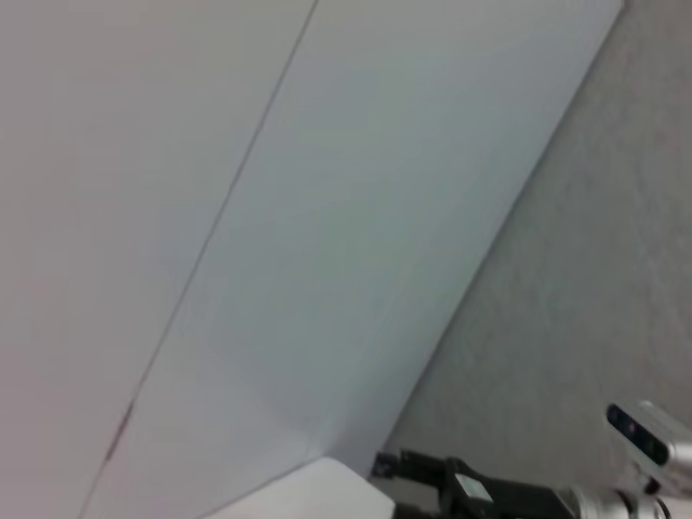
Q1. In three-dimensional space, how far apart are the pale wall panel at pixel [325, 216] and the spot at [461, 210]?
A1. In the real scene, the pale wall panel at pixel [325, 216] and the spot at [461, 210] are separated by 0.325 metres, point to point.

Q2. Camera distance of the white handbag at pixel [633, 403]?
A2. This image doesn't seem to have a white handbag in it.

